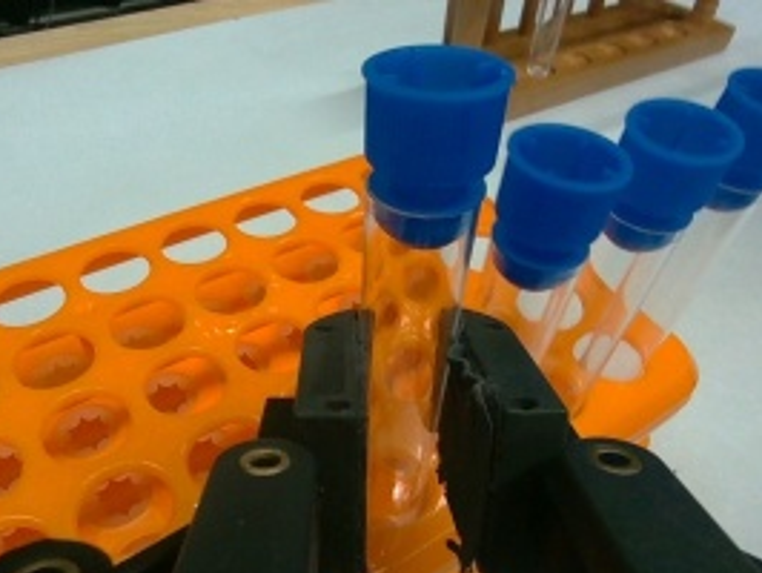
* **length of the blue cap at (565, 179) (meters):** 0.023
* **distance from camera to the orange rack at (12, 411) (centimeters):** 13.1
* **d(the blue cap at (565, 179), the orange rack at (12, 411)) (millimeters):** 117
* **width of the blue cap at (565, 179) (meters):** 0.014
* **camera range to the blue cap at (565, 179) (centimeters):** 8.2
